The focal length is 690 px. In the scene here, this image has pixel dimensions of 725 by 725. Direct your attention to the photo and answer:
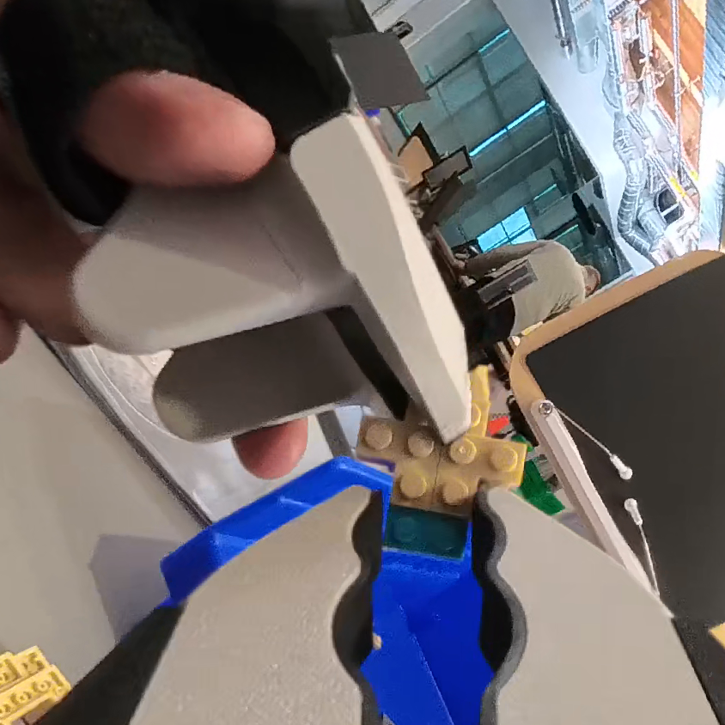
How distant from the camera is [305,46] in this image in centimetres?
13.2

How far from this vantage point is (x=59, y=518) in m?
0.265

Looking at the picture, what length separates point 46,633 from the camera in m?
0.223

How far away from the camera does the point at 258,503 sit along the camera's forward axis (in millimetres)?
248

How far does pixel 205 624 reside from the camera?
0.288 feet

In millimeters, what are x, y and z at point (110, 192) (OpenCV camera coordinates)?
(-43, -26, 138)

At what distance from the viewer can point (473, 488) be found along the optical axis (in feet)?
0.425

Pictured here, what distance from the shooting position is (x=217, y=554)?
0.241 m

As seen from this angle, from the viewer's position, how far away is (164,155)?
12.5 cm

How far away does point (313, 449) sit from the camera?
534 mm
